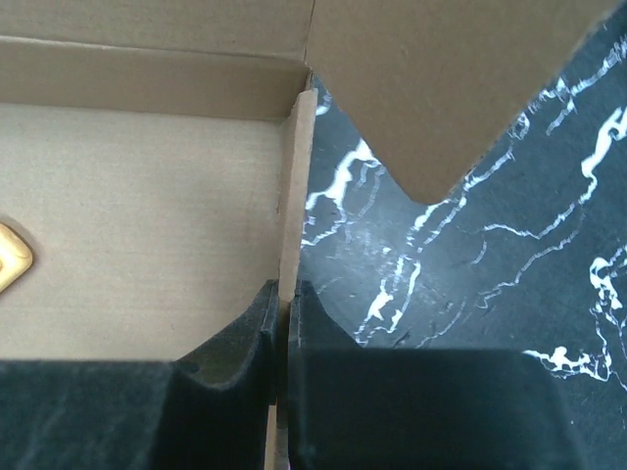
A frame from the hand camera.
Depth reading at point [524, 143]?
Answer: I'd say 251 mm.
What is the distance between the camera and point [233, 74]?
Answer: Its depth is about 138 mm.
How far off is point [556, 275] from whoever took this picture?
Answer: About 248 mm from the camera.
